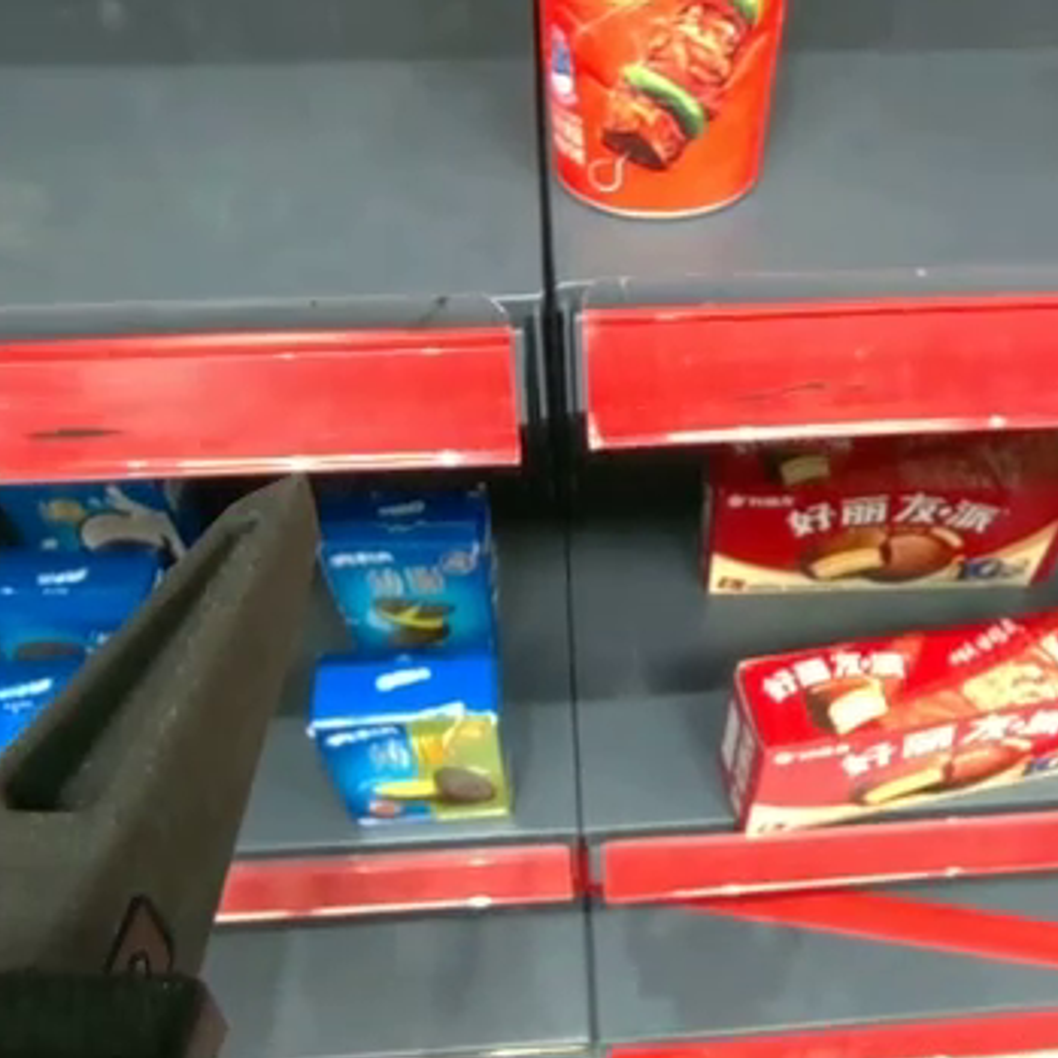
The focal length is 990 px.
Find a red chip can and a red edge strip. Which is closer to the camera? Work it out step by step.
Red chip can: at (659, 65), depth ≈ 28.2 cm
Red edge strip: at (1023, 1032), depth ≈ 98.2 cm
Comparison: 28.2 < 98.2
Answer: red chip can
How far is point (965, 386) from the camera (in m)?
0.322
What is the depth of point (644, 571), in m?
0.760
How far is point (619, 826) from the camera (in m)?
0.639
